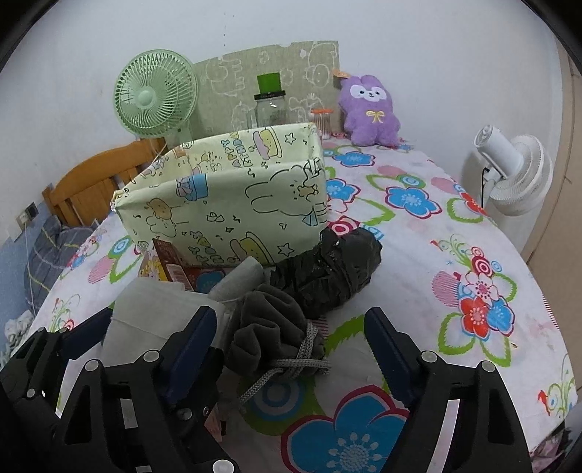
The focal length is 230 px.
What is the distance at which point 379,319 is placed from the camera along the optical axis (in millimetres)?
89

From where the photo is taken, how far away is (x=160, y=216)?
176 millimetres

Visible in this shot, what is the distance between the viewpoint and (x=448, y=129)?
544 millimetres

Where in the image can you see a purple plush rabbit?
(369, 108)

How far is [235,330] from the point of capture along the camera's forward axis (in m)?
0.115

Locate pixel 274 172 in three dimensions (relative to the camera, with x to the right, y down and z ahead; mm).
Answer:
(-11, -43, 148)

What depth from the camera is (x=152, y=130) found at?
0.408 metres

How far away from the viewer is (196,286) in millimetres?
204

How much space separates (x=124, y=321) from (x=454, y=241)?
11.98 inches

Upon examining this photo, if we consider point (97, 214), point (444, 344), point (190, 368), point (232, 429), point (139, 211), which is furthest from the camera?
point (97, 214)

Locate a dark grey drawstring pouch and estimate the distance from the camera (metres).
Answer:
[270,329], 0.108 metres

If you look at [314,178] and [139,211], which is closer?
[314,178]

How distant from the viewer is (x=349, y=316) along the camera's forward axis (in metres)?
0.161

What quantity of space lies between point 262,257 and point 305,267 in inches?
2.02

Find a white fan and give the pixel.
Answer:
[513, 174]

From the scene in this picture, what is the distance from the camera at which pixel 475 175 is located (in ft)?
2.033

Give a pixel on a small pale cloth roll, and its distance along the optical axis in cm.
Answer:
(236, 281), 15.9 cm

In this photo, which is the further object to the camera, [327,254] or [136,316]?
[327,254]

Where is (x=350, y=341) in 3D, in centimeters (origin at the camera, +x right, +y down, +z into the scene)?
(4.2, 7.4, 14.4)

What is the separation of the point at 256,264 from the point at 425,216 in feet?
0.699

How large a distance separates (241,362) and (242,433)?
2.34 inches
